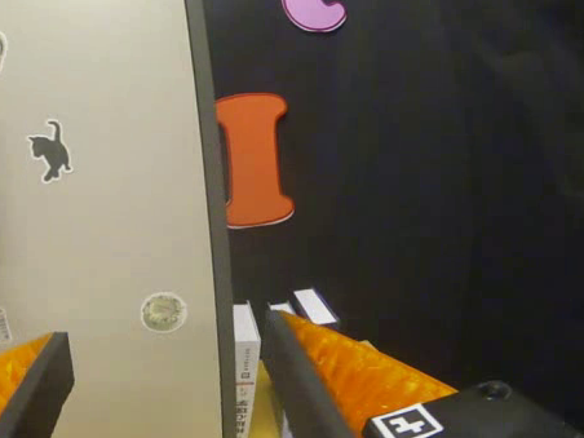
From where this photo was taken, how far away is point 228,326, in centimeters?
41.5 cm, roughly.
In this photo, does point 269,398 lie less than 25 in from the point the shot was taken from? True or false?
False.
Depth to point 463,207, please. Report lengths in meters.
Its depth is about 1.022 m.
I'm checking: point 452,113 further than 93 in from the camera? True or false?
False.
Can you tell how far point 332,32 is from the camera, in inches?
Depth: 35.6 in.
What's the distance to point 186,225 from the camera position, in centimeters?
38.1 cm, roughly.
